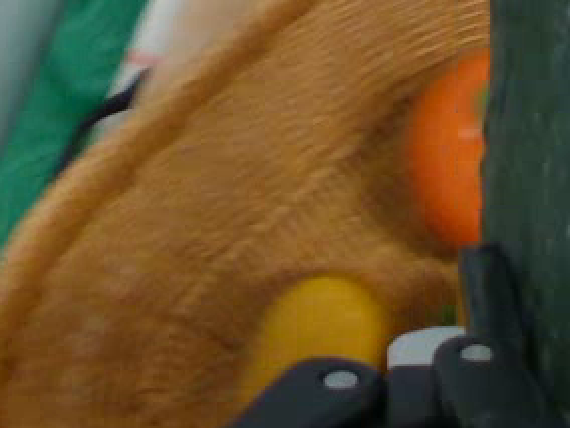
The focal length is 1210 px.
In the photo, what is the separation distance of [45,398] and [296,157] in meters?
0.135

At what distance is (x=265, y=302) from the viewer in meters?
0.494

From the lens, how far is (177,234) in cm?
48.7

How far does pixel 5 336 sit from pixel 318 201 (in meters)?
0.136

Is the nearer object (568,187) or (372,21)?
(568,187)

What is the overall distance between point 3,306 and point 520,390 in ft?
1.050

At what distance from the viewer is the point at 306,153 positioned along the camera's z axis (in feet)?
1.638

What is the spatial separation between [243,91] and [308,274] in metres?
0.080

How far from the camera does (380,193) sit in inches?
19.85

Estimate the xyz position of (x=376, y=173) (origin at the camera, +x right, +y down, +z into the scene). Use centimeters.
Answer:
(3.8, -1.7, 50.5)

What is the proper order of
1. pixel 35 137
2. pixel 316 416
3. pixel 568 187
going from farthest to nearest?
pixel 35 137 > pixel 568 187 > pixel 316 416

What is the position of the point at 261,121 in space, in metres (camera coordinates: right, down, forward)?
(-0.009, -0.037, 0.486)

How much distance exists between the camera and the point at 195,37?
54.0cm

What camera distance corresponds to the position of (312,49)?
1.587 ft

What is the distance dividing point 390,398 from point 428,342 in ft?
0.063

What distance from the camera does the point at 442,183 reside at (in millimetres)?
434

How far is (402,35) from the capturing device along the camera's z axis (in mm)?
502

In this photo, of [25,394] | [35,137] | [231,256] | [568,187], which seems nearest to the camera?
[568,187]

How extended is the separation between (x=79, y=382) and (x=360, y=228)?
126 millimetres

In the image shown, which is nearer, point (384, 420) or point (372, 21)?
point (384, 420)

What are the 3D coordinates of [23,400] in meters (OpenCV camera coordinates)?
(-0.093, 0.067, 0.452)

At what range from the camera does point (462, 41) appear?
50.8 cm

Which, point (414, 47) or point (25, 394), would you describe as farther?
point (414, 47)
